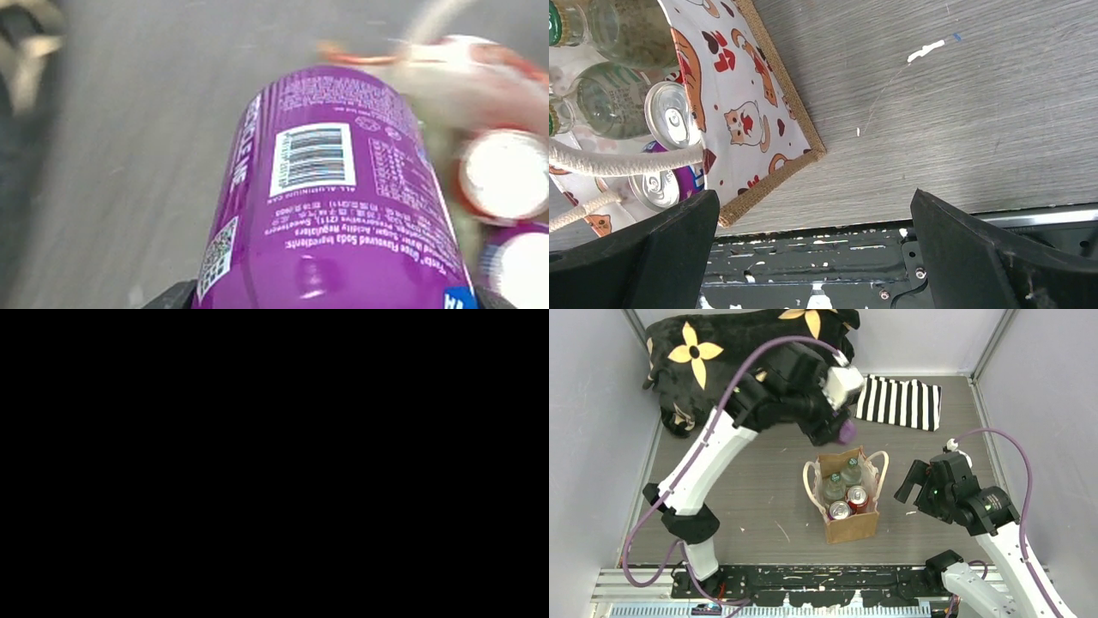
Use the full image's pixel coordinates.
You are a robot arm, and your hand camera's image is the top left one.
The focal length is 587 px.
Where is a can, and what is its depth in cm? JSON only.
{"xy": [337, 272], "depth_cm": 10.9}
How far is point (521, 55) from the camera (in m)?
0.465
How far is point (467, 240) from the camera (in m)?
0.369
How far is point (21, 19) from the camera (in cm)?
42.7
